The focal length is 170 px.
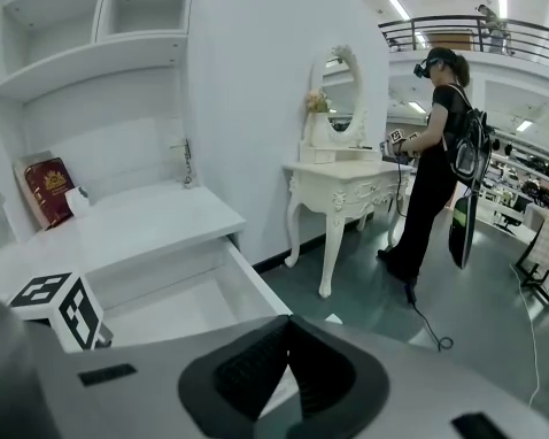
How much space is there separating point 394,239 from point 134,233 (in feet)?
6.112

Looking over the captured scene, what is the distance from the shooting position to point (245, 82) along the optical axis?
711mm

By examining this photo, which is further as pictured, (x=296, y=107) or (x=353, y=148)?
(x=353, y=148)

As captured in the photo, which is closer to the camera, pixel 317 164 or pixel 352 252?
pixel 317 164

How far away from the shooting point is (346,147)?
1102 mm

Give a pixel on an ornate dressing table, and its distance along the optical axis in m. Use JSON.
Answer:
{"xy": [337, 182], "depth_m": 0.735}

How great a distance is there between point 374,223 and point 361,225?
307 mm

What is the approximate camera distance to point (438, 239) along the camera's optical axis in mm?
1556

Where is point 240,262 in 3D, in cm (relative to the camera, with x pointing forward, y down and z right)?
(28.0, 7.1, -5.7)

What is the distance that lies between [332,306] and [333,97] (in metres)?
1.442

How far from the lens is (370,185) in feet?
2.715

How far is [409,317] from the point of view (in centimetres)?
79.8

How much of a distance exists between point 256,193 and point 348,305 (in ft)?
2.904

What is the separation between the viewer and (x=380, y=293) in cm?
99.8

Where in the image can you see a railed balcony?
(515, 40)

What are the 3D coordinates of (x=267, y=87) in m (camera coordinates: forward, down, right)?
(0.778, -0.670, -0.047)

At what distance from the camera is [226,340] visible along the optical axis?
0.070 meters

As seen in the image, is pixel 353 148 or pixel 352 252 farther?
pixel 352 252

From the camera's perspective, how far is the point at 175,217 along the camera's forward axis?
34.6 cm

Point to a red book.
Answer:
[47,186]
